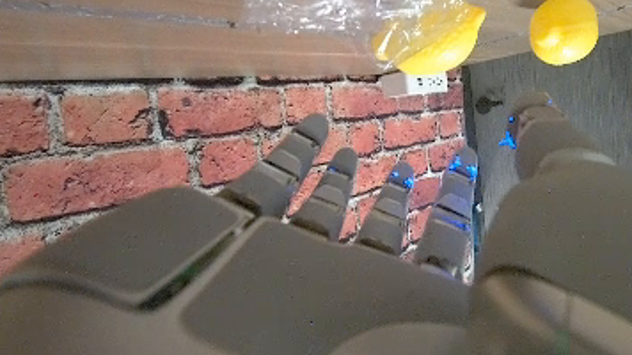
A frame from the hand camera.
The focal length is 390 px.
The spot at pixel x=192, y=142 or the spot at pixel x=561, y=13, which one's closer? Tell me briefly.
I'd say the spot at pixel x=561, y=13.
From where the camera sits, does the spot at pixel x=148, y=41 lie nearer than the spot at pixel x=70, y=29? Yes or no?
no
Of the spot at pixel x=505, y=22 and the spot at pixel x=71, y=210, which lies nearer to the camera? Tell me briefly.
The spot at pixel x=505, y=22 is closer.
depth from camera for the spot at pixel x=7, y=13
Tell me briefly.
Depth: 274 millimeters.
What is the true 3D distance from the spot at pixel x=505, y=22 to the spot at pixel x=148, y=41? Tell me briefly.
I'd say 355 millimeters.
Roughly how far is the spot at pixel x=192, y=142 from the spot at pixel x=70, y=29 in the actual scene? Tell me briefly.
Looks like 281 millimeters.
